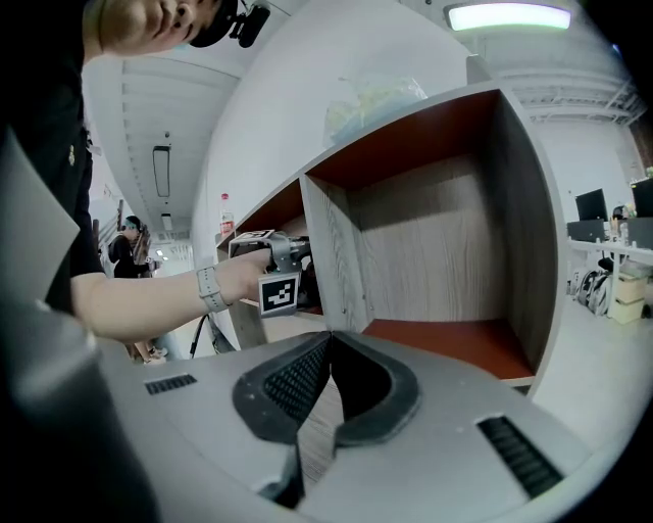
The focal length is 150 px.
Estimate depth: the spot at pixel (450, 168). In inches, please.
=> Approximately 7.1 inches
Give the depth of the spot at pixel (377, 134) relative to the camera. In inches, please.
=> Approximately 5.3 inches
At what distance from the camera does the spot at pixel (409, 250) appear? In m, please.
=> Approximately 0.247 meters
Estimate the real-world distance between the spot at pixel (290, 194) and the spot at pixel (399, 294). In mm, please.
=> Approximately 271 millimeters
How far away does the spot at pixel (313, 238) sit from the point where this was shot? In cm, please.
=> Approximately 20.7 centimeters
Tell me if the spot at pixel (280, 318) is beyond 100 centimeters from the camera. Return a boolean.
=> False
